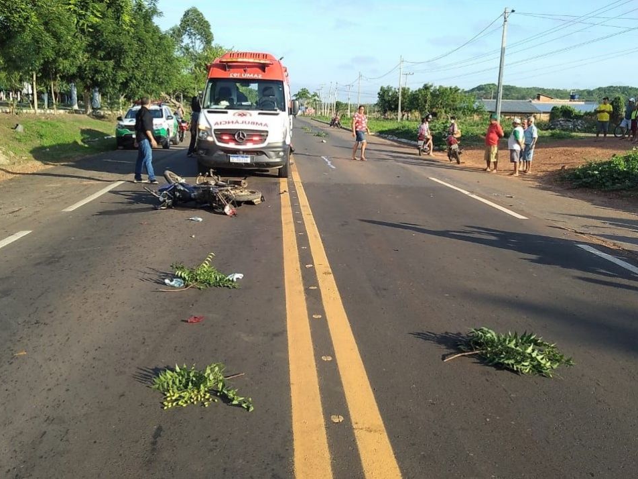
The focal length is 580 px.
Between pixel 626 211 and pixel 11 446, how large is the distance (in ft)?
37.2

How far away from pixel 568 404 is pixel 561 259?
3.90 m

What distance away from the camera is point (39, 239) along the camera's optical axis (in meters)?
7.70

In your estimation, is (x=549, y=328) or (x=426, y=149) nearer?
(x=549, y=328)

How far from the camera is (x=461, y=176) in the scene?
16944 millimetres

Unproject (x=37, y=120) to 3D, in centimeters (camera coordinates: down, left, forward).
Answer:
(-481, 1139, 2354)

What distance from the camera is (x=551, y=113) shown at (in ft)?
188

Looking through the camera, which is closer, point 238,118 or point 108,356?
point 108,356

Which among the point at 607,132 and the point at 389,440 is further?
the point at 607,132

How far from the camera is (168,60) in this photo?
4165cm

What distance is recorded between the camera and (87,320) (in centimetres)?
482

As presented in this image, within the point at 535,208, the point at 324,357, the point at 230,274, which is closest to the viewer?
the point at 324,357

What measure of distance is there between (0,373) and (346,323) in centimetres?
252

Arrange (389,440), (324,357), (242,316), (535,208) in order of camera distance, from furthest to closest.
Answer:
(535,208) > (242,316) > (324,357) > (389,440)

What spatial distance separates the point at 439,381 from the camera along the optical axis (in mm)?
3805

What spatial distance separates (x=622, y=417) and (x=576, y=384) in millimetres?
421

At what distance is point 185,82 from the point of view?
55.2 m

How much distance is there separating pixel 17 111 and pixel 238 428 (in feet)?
99.4

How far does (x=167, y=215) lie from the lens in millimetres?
9271

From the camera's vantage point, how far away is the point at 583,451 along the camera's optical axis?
3.08m

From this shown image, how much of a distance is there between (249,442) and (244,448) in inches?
2.3

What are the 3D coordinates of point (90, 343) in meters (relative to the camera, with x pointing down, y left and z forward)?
(0.78, 1.71, 4.37)

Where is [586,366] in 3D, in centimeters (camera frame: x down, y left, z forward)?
(90, -189, 410)
